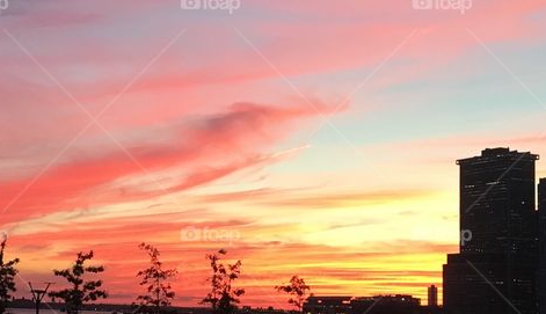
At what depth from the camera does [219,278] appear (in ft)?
240

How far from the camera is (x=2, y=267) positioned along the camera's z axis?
59776mm

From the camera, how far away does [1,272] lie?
195ft

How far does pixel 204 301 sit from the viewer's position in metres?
77.0
